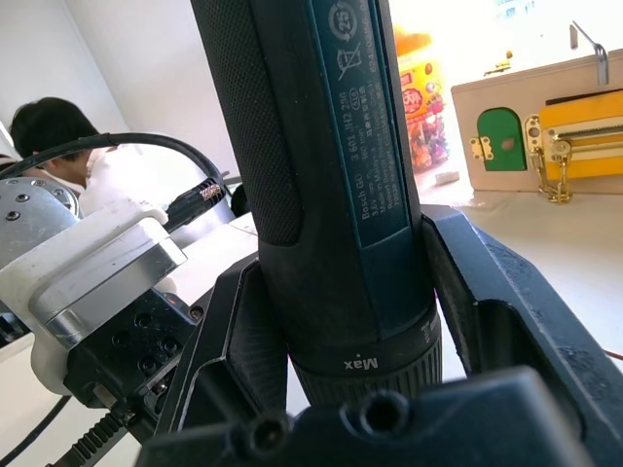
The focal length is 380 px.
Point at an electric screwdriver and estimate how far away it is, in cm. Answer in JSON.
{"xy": [316, 126], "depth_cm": 6.2}
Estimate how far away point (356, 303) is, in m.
0.073
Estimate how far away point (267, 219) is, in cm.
7.2
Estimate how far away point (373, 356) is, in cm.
7.7
